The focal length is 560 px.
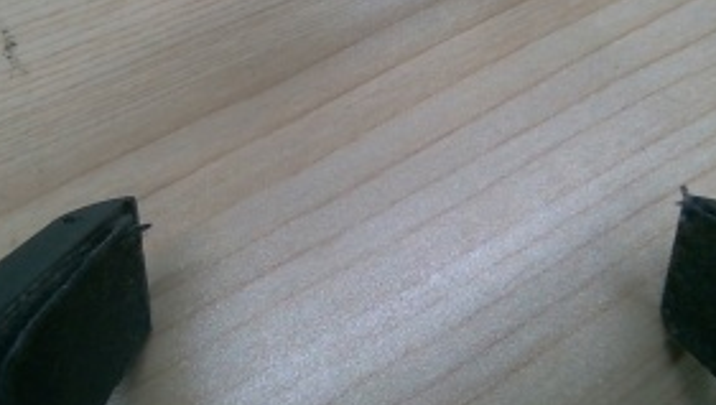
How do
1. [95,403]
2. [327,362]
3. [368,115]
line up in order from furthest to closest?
1. [368,115]
2. [327,362]
3. [95,403]

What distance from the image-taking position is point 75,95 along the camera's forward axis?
4.62 inches

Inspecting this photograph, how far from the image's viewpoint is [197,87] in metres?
0.118

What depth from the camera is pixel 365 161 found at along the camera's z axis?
0.111 m

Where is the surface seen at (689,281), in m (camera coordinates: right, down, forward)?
(0.048, 0.011, 0.082)

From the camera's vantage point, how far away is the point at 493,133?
0.114 metres

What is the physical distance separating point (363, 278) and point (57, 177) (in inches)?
2.54

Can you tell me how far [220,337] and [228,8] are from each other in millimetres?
77

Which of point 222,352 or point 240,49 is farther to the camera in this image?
point 240,49

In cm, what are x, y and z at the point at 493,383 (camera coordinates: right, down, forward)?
(2.2, 3.0, 9.3)

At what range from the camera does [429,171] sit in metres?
0.110

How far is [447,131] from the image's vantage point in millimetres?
114

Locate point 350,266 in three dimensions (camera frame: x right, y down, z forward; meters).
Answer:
(-0.002, 0.012, 0.101)

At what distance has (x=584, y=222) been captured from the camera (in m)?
0.106

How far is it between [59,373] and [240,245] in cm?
4.3

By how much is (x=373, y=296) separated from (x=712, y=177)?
72 mm

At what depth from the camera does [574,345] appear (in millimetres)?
96

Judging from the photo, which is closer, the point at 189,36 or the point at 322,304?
the point at 322,304

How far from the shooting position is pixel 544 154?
112 millimetres

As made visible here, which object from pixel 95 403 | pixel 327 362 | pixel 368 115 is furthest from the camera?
pixel 368 115

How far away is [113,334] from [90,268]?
0.012 metres

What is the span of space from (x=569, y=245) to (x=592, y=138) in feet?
0.081
